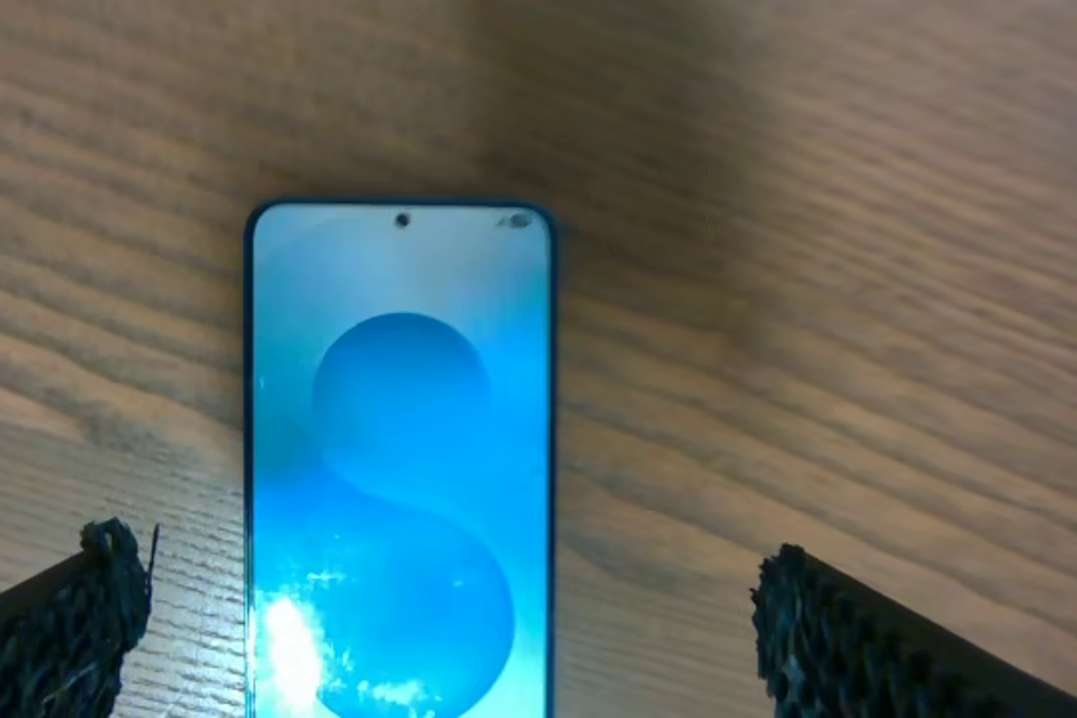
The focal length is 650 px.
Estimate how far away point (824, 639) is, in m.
0.082
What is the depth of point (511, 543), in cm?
15.7
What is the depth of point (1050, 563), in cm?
18.0
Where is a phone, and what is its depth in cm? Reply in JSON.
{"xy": [403, 308], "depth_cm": 15.4}
